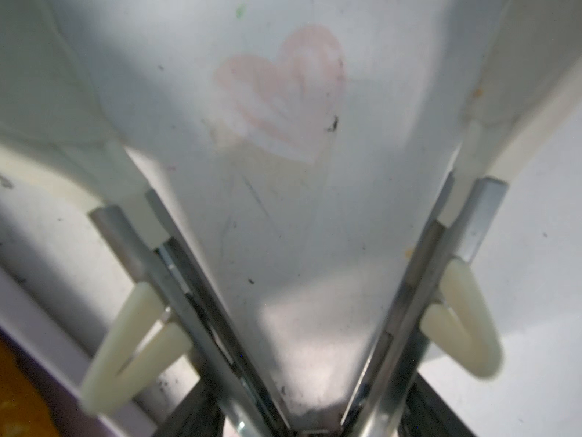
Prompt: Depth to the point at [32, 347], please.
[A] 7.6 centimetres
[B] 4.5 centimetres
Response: A

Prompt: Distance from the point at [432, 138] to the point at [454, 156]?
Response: 0.9 centimetres

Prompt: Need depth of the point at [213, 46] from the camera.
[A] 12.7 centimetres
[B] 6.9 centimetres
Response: B

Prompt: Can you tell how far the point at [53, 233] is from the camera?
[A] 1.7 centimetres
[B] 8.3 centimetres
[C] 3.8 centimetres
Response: B

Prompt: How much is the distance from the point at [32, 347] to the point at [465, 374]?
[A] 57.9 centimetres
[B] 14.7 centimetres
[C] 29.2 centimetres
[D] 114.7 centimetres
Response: B

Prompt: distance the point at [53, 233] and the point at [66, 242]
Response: 0.4 centimetres

